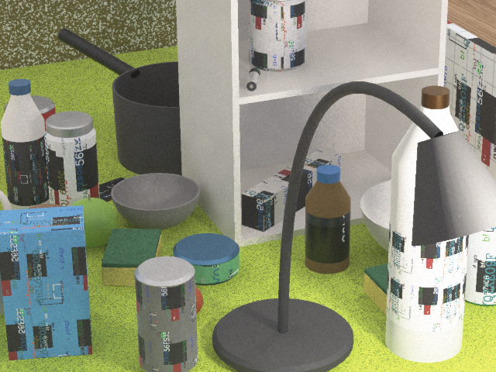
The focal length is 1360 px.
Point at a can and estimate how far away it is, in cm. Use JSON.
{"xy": [167, 315], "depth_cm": 147.3}
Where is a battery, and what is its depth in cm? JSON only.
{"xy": [253, 79], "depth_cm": 173.2}
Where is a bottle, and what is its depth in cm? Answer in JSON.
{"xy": [327, 223], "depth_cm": 169.7}
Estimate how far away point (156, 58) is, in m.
2.490
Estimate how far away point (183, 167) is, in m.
1.957
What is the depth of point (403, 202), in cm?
146.7
